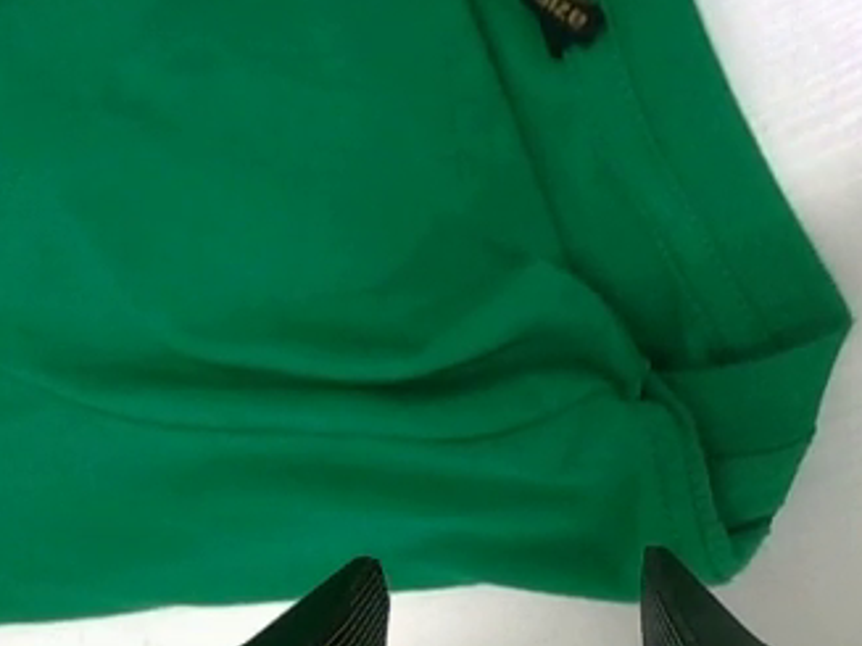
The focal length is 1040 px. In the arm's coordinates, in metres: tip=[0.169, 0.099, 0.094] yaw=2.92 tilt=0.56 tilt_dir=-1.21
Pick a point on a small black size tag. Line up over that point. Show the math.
Small black size tag: at (568, 11)
Where the gripper would land: (628, 412)
Gap right in the image ≈ -0.016 m
Gap up in the image ≈ 0.073 m
Image right, in the arm's axes = (cos(yaw), sin(yaw)) = (cos(2.92), sin(2.92)) = (-0.976, 0.220)
Image up, in the arm's axes = (-sin(yaw), cos(yaw)) = (-0.220, -0.976)
Move = gap right * image right + gap up * image up = -0.016 * (-0.976, 0.220) + 0.073 * (-0.220, -0.976) = (0.000, -0.075) m
New position = tip + move = (0.169, 0.099) + (0.000, -0.075) = (0.169, 0.024) m
Distance to move = sqrt(0.000^2 + (-0.075)^2) = 0.075 m
Lined up before the move (within 0.02 m)? 0.075 >= 0.02, so no
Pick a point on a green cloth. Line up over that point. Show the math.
Green cloth: at (180, 241)
Where the gripper would land: (628, 412)
Gap right in the image ≈ -0.105 m
Gap up in the image ≈ 0.026 m
Image right, in the arm's axes = (cos(yaw), sin(yaw)) = (cos(2.92), sin(2.92)) = (-0.976, 0.220)
Image up, in the arm's axes = (-sin(yaw), cos(yaw)) = (-0.220, -0.976)
Move = gap right * image right + gap up * image up = -0.105 * (-0.976, 0.220) + 0.026 * (-0.220, -0.976) = (0.097, -0.048) m
New position = tip + move = (0.169, 0.099) + (0.097, -0.048) = (0.266, 0.051) m
Distance to move = sqrt(0.097^2 + (-0.048)^2) = 0.108 m
Lined up before the move (within 0.02 m)? 0.108 >= 0.02, so no
